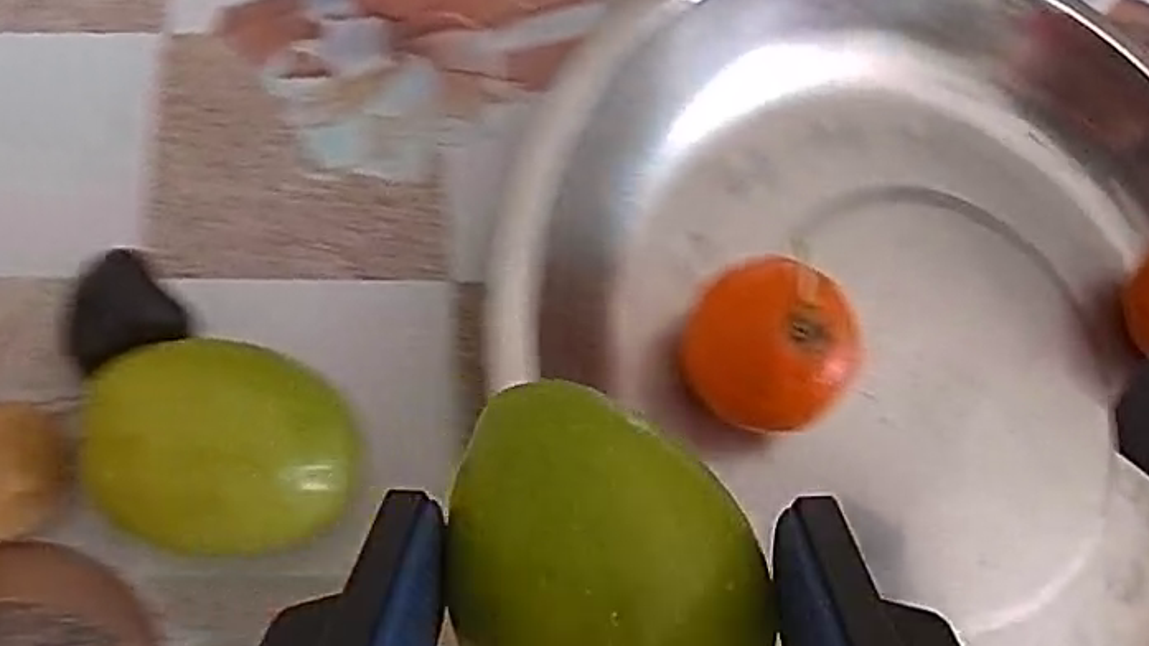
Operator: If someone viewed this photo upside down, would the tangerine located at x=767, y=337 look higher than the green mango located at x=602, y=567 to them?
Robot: no
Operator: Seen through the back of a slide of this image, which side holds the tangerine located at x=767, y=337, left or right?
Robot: left
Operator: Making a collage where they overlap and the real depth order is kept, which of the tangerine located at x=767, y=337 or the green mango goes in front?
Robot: the green mango
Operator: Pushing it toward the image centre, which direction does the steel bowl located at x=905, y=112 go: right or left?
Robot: left
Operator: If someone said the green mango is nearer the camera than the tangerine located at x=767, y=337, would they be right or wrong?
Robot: right
